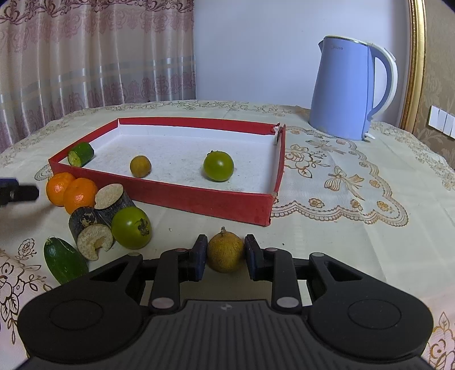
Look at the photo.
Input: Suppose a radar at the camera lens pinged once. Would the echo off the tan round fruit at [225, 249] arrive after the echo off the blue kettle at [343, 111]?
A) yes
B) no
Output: B) no
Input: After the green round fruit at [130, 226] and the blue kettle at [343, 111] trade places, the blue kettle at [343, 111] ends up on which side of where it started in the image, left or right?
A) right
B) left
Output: B) left
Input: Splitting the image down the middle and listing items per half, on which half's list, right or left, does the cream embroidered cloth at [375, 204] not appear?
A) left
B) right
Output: A) left
